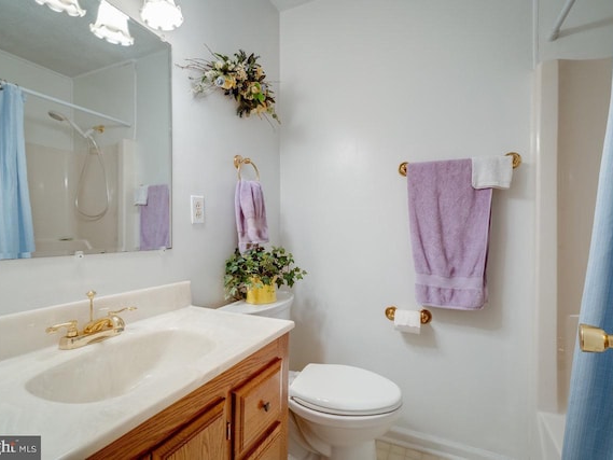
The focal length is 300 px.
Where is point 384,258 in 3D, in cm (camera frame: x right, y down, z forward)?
(43, 15, 166)

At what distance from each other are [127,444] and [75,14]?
3.91ft

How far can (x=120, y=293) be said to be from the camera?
1.01 meters

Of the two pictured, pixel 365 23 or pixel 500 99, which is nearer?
pixel 500 99

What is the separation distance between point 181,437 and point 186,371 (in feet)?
0.40

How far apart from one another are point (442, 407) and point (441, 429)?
0.37 ft

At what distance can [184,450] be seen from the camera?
62 centimetres

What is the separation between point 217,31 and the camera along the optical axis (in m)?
1.43

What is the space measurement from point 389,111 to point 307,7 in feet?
2.82

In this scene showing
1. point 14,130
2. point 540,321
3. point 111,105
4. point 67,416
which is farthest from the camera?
point 540,321

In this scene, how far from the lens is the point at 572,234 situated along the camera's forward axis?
4.34ft

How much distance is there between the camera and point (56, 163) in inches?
34.9

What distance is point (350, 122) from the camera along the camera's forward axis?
1723 millimetres

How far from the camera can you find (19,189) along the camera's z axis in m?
0.82

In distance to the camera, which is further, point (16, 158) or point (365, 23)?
point (365, 23)

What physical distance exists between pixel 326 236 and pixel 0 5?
1.49 metres

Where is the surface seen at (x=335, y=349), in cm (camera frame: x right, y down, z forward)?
(17, 71, 178)

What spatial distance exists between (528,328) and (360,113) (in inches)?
53.6

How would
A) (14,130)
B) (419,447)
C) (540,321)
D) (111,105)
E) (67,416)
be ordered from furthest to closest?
(419,447) → (540,321) → (111,105) → (14,130) → (67,416)

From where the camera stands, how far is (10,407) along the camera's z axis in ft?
1.78

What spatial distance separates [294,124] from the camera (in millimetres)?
1880

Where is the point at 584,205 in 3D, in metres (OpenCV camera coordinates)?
(1.22, -0.11, 1.31)
